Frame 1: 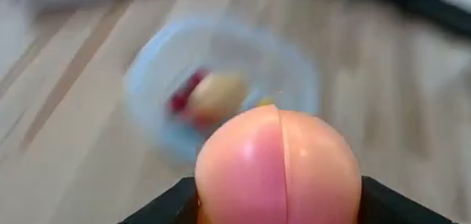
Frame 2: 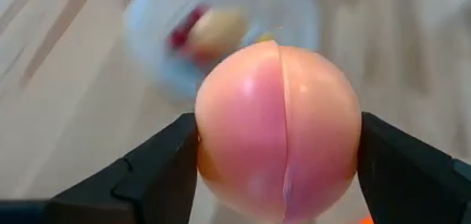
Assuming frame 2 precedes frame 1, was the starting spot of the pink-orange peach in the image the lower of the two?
no

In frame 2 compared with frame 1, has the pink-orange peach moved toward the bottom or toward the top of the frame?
toward the top

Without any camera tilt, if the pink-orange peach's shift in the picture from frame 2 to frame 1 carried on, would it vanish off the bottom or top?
bottom

